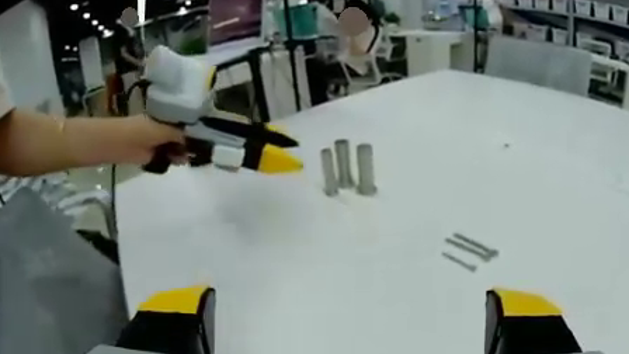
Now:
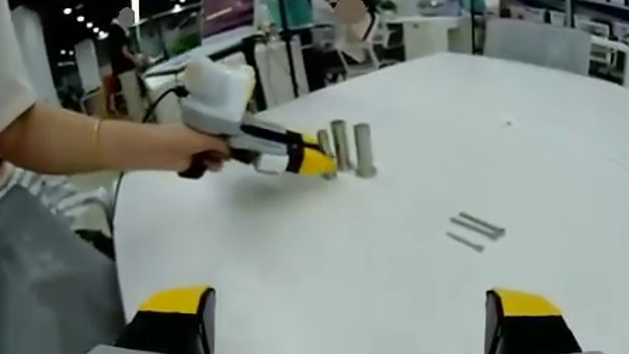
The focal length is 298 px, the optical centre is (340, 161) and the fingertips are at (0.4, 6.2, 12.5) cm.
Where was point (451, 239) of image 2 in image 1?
[446, 259]
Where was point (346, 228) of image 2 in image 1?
[345, 243]
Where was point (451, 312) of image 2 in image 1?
[445, 327]
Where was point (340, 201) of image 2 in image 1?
[340, 217]
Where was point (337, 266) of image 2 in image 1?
[336, 279]
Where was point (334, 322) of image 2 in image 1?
[333, 332]
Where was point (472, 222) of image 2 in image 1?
[466, 243]
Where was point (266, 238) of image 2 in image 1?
[266, 248]
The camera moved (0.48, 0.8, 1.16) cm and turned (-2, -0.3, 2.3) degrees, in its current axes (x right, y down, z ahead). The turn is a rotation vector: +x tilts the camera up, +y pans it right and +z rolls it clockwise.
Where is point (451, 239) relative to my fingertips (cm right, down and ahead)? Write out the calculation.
Same point in image 1: (446, 259)
Lens distortion: small
Without the rotation = (446, 259) rotated by (2, 0.3, -2.3) degrees = (450, 243)
Disparity in y = 243 − 239 = 4 px, too small to triangulate
Depth by eye ≈ 25.3 cm
Right of the camera ≈ 10.1 cm
Down from the camera ≈ 7.1 cm
Offset = (right, down, depth) − fingertips = (10.1, 7.1, 25.3) − (0.4, 6.2, 12.5) = (9.7, 0.9, 12.8) cm
Is that point where the fingertips would close? no
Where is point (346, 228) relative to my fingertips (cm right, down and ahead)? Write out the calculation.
Same point in image 1: (345, 243)
Lens distortion: small
Without the rotation = (345, 243) rotated by (2, 0.3, -2.3) degrees = (350, 232)
Disparity in x = 350 − 346 = 4 px, too small to triangulate
Depth by eye ≈ 28.9 cm
Right of the camera = (x − centre x) × depth / focal length = (346 − 340) × 28.9 / 298 = 0.6 cm
Down from the camera = (y − centre y) × depth / focal length = (228 − 161) × 28.9 / 298 = 6.5 cm
Offset = (right, down, depth) − fingertips = (0.6, 6.5, 28.9) − (0.4, 6.2, 12.5) = (0.2, 0.3, 16.4) cm
Is that point where the fingertips would close? no
